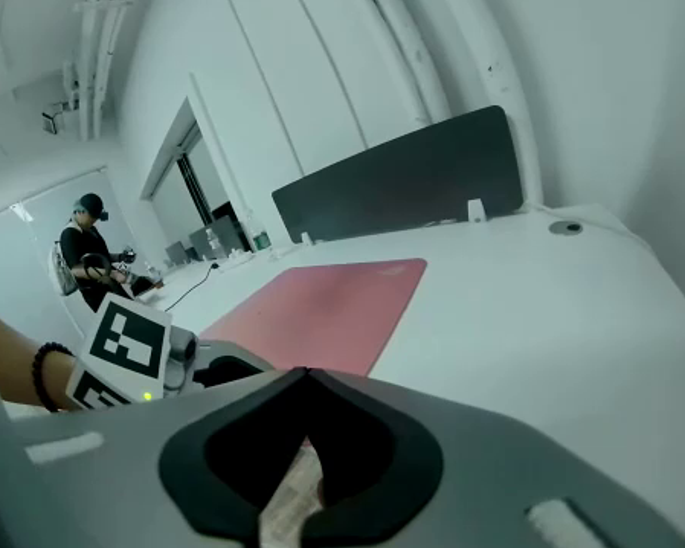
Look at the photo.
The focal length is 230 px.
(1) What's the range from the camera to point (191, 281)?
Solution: about 43.7in
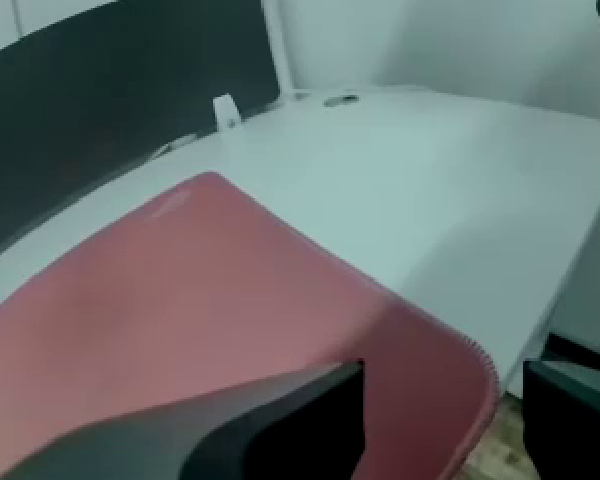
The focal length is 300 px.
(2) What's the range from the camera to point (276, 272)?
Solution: about 8.6in
